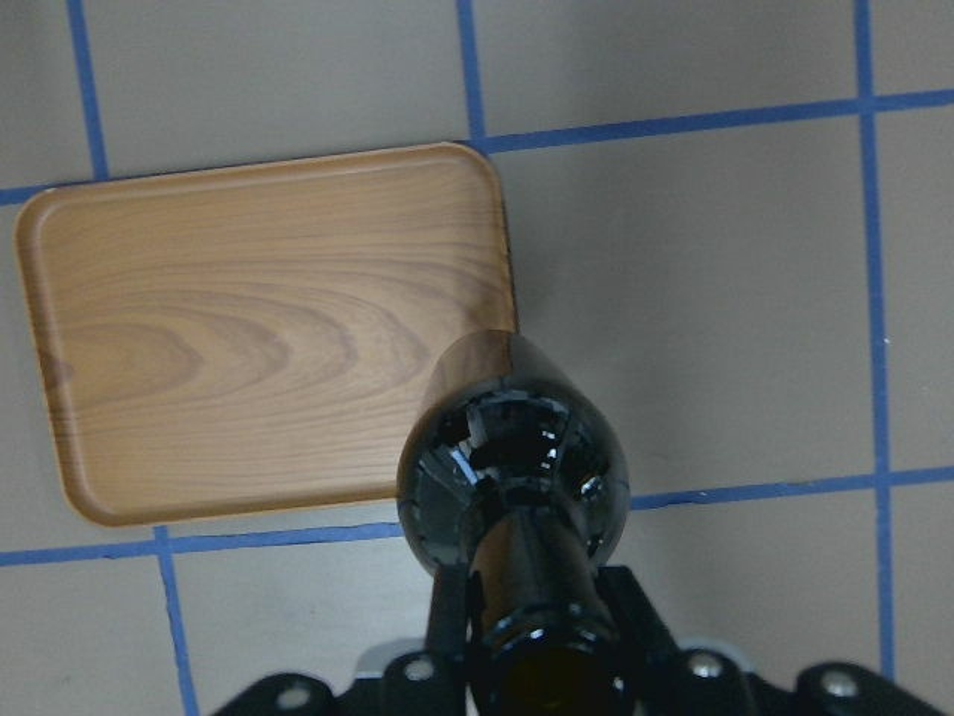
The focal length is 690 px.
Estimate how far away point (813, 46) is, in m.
0.43
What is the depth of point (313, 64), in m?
0.43
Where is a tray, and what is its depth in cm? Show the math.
Pixel: (243, 324)
Opposite edges: (41, 364), (513, 309)
Apparent span = √((513 − 41)² + (364 − 309)²) = 475 px
True span ≈ 31.2 cm
Distance from the camera = focal length × true span ÷ apparent span = 690 × 31.2 ÷ 475 = 45.3 cm
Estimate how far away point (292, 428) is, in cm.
45.8
